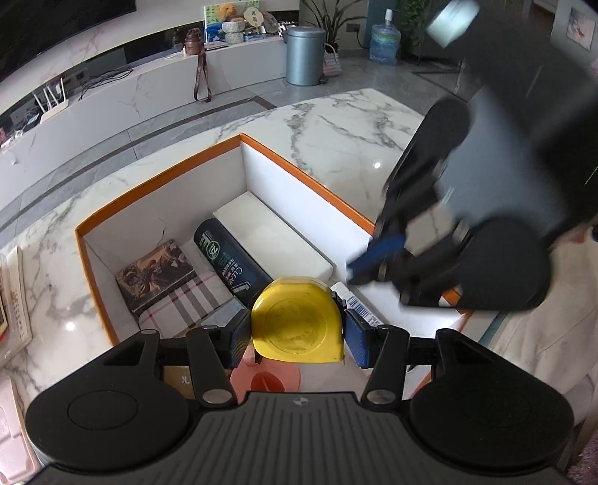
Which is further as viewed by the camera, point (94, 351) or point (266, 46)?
point (266, 46)

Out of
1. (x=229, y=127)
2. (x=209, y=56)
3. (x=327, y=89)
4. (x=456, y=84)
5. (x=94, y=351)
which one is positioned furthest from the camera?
(x=456, y=84)

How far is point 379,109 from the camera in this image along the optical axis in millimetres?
570

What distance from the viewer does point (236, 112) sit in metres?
1.32

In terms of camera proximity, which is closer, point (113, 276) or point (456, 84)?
point (113, 276)

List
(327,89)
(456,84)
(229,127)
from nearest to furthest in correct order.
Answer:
(229,127)
(327,89)
(456,84)

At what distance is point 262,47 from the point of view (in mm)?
1384

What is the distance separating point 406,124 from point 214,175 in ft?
1.48

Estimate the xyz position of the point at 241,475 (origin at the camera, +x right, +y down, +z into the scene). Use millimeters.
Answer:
(-11, 40, 38)

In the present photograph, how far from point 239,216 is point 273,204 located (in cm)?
4.2

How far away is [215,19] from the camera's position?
1.22m

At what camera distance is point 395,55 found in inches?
78.37

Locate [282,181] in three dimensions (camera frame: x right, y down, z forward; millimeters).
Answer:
(-18, -72, 274)

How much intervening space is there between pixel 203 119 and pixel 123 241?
127.5 centimetres

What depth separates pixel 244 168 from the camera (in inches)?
12.60

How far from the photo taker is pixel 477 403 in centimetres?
5.1

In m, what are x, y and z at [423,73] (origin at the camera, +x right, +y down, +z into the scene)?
(1.142, -1.671, 2.025)

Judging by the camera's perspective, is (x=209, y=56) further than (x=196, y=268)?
Yes

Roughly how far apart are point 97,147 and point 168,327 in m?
1.52

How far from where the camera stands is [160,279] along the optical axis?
27.3 centimetres

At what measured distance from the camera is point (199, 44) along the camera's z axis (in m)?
1.18

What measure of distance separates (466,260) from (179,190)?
273mm

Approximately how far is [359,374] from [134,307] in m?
0.24
